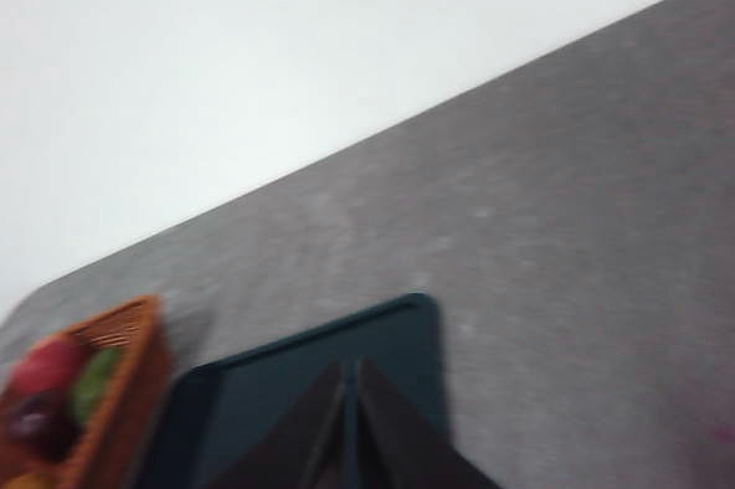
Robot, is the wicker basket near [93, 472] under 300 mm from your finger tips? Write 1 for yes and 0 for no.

0

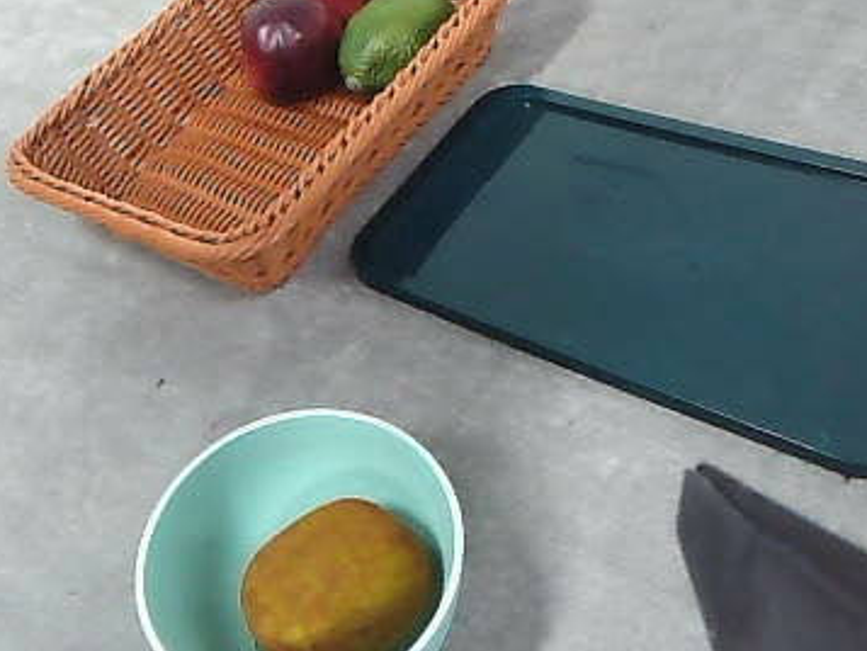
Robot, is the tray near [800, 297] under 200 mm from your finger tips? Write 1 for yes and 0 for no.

0

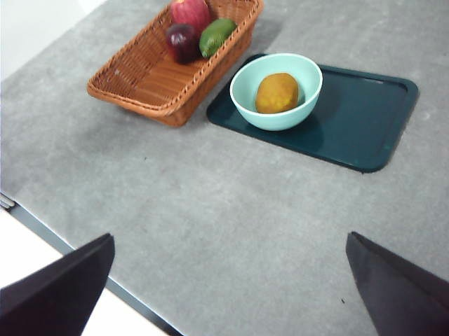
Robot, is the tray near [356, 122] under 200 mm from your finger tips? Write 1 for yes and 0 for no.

0

